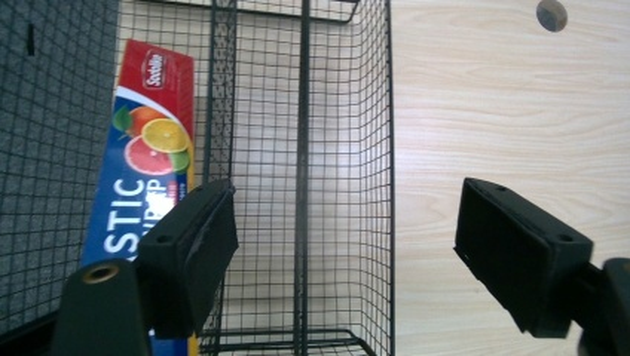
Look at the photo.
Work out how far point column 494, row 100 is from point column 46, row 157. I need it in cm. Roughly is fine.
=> 116 cm
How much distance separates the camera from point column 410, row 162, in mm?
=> 381 mm
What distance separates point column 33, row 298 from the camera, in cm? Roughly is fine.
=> 91 cm
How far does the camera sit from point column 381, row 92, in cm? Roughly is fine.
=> 38 cm
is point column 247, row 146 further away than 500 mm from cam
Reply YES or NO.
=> NO
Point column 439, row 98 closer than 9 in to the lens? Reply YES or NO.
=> NO
